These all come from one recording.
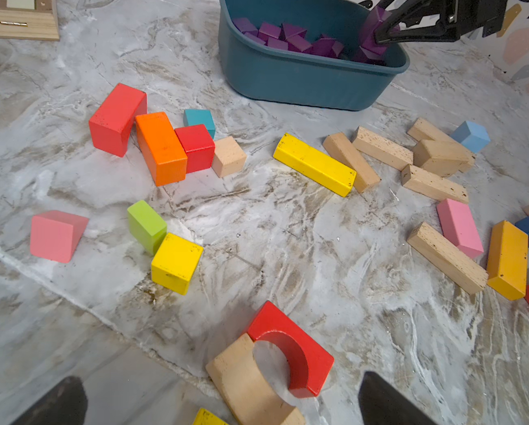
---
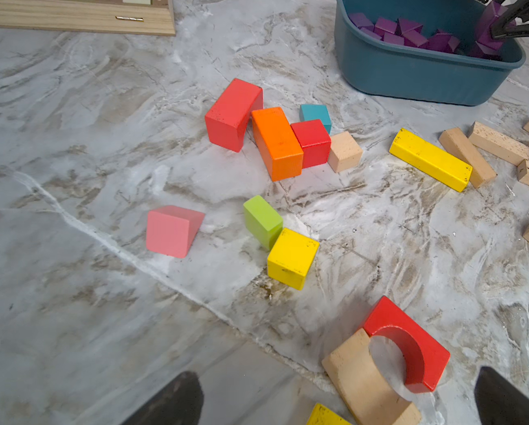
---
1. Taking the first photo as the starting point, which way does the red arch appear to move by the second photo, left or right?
Right
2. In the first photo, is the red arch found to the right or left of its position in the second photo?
Left
